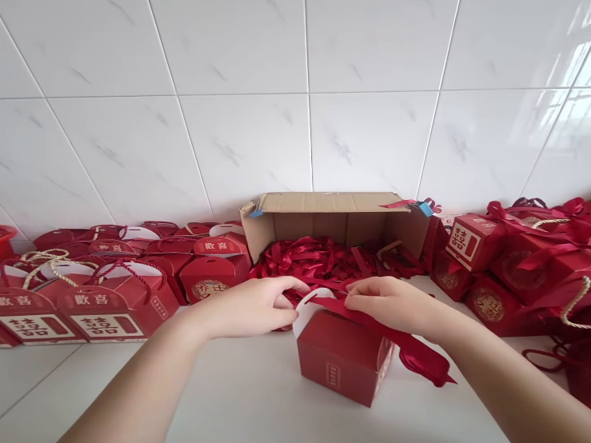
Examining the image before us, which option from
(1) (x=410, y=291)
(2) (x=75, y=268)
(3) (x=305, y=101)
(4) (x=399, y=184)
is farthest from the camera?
(4) (x=399, y=184)

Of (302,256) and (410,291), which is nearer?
(410,291)

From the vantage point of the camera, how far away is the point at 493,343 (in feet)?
0.531

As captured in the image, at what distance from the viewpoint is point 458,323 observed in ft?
0.564

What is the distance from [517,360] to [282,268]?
41.3cm

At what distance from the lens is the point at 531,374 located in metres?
0.150

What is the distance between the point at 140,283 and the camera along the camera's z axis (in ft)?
1.262

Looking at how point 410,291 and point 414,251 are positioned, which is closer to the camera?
point 410,291

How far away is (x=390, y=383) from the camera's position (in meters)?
0.279

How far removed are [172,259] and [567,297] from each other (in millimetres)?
603

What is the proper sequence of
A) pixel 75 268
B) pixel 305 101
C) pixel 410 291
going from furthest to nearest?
pixel 305 101, pixel 75 268, pixel 410 291

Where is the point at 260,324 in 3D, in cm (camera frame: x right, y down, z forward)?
(-2.9, 11.1, 19.8)

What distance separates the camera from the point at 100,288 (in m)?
0.339

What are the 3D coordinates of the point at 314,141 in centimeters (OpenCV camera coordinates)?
(4.2, -22.3, 56.9)

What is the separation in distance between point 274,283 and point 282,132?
0.454m

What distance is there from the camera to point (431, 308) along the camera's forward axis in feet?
0.602

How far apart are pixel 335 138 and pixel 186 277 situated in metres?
0.466

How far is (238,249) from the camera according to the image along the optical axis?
1.647 ft

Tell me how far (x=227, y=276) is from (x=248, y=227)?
149 mm

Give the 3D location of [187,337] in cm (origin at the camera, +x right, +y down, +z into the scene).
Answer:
(-7.8, 11.2, 18.0)

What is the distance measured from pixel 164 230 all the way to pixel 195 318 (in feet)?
1.729

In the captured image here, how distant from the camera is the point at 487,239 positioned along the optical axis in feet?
1.121
